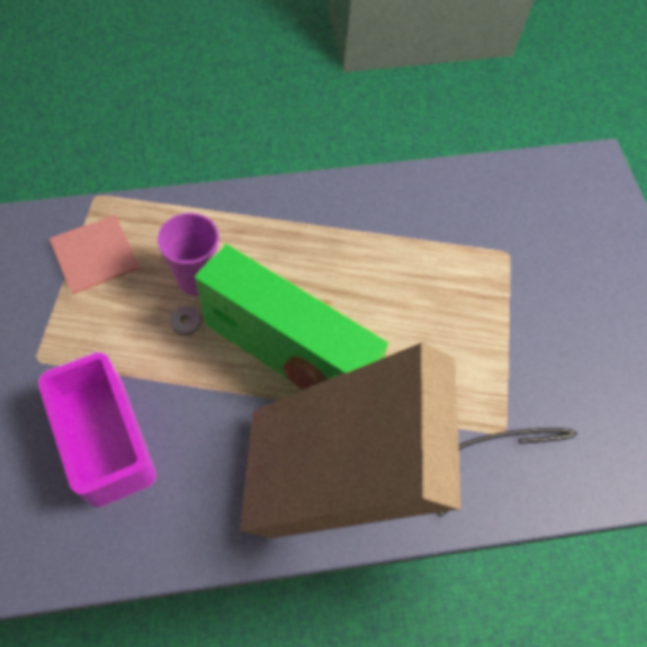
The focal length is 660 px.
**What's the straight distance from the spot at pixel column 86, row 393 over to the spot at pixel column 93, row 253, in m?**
roughly 0.198 meters

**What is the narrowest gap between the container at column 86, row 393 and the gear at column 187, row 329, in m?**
roughly 0.086 meters

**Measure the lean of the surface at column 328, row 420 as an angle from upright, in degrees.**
roughly 37 degrees

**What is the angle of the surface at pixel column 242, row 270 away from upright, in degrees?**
roughly 90 degrees

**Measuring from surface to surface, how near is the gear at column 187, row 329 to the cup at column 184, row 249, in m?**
roughly 0.019 meters

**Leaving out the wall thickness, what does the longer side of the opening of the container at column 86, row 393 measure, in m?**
roughly 0.130 meters

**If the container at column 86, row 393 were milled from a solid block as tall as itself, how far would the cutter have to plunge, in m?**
roughly 0.055 meters

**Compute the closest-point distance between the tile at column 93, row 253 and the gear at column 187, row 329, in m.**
roughly 0.083 meters

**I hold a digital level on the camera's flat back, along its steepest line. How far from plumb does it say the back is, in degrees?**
roughly 62 degrees

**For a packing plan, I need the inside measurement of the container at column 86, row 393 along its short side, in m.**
roughly 0.063 meters

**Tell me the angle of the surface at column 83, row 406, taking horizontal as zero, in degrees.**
roughly 0 degrees

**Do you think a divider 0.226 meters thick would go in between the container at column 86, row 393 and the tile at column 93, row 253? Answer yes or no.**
no

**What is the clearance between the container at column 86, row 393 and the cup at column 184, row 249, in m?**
roughly 0.128 meters

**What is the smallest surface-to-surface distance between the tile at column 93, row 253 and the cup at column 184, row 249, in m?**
roughly 0.050 meters

